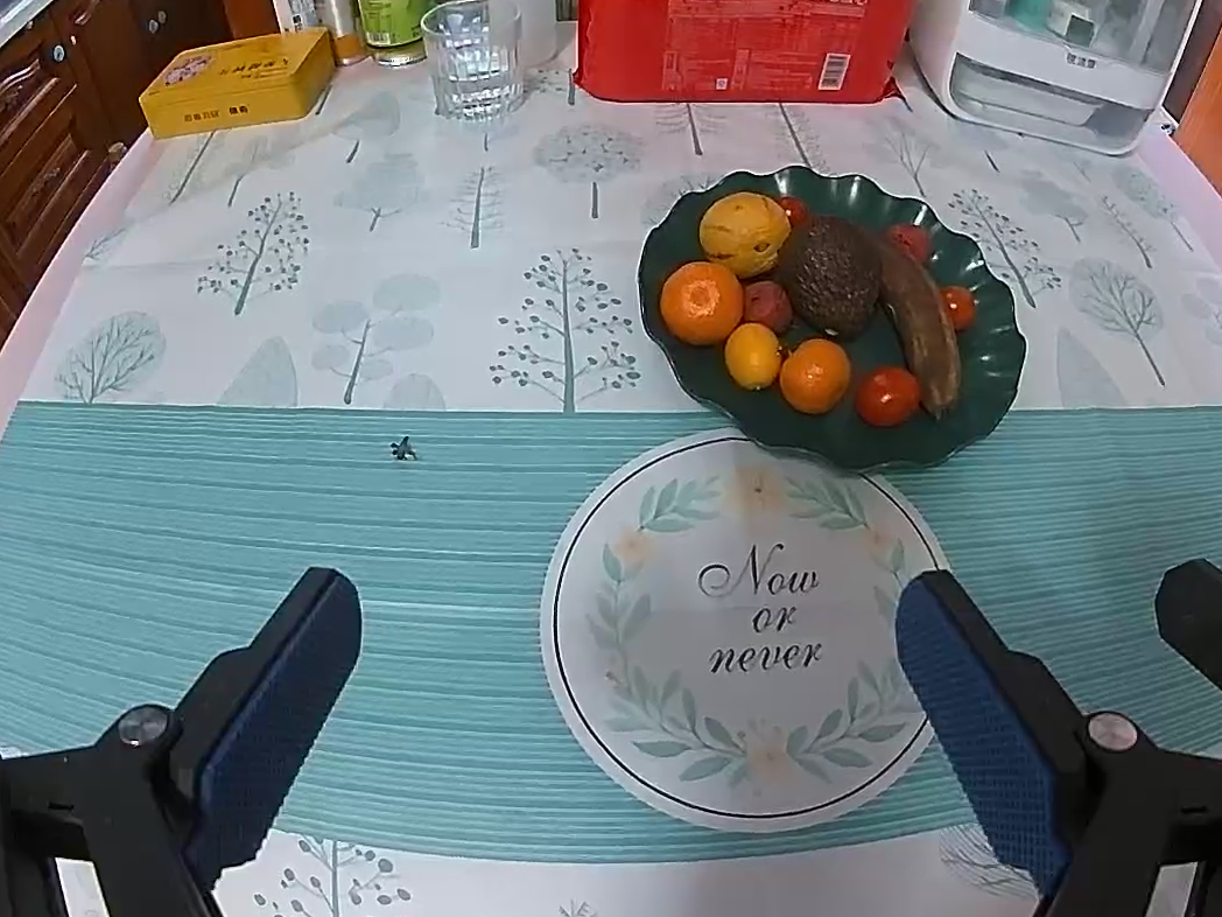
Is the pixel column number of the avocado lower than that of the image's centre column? No
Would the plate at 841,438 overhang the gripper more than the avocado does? Yes
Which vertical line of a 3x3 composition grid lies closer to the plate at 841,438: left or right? Right
